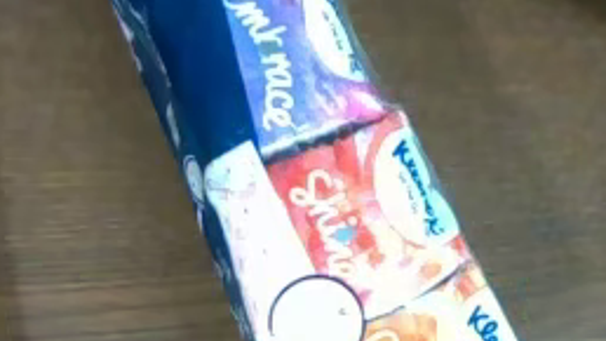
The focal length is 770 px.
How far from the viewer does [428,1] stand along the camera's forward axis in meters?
0.294

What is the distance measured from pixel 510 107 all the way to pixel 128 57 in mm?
146

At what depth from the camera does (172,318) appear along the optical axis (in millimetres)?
275

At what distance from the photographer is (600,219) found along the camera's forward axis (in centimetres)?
29.1

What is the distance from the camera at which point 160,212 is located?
0.913ft

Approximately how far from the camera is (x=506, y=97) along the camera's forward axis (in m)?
0.293

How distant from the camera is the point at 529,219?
289 mm

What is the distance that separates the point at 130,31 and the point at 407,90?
0.339 feet

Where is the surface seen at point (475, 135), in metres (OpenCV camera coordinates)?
(0.067, -0.014, 0.290)

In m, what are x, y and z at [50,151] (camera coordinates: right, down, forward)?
(-0.087, -0.007, 0.278)

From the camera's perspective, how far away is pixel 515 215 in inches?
11.36

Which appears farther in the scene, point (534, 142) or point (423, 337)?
point (534, 142)

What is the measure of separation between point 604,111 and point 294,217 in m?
0.150

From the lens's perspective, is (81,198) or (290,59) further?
(81,198)

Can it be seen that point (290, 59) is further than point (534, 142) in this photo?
No

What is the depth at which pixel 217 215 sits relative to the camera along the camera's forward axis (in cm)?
22.6

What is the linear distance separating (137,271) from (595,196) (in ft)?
0.570

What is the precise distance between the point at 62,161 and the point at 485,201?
15.4 cm

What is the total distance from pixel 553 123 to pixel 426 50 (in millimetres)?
58

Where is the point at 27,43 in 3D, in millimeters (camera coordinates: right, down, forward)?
(-98, -46, 281)

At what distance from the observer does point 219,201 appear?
0.224 meters
